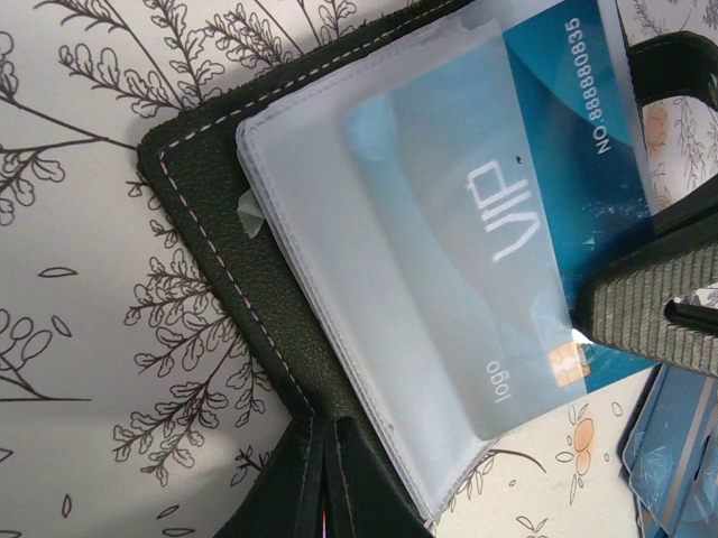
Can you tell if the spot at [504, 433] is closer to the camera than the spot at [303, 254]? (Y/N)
N

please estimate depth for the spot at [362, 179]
About 8.9 centimetres

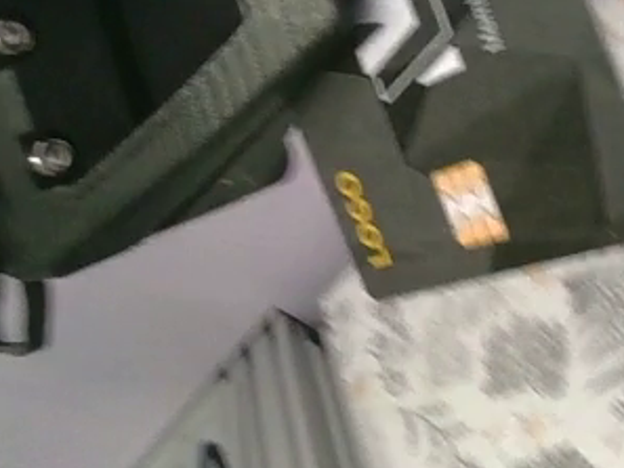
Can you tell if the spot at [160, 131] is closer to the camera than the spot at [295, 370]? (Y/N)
Y

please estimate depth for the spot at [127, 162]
About 14.7 centimetres

